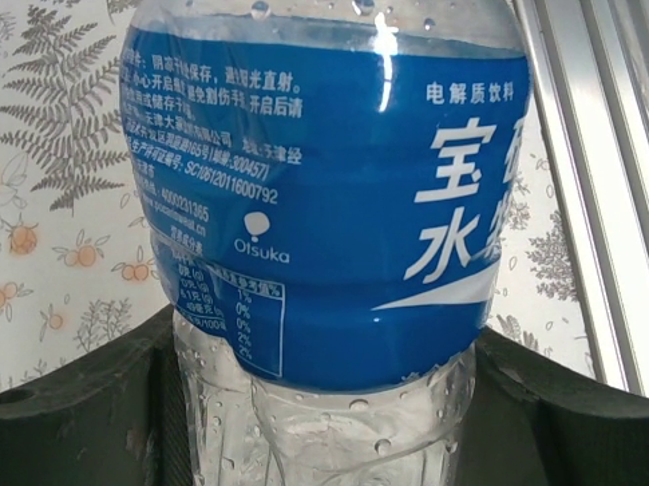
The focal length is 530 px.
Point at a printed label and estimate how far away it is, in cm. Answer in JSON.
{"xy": [324, 189], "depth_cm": 6.0}
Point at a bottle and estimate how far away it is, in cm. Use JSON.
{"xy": [324, 72], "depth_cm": 5.6}
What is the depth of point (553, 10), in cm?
34.6
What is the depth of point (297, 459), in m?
0.08
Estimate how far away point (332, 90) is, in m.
0.06
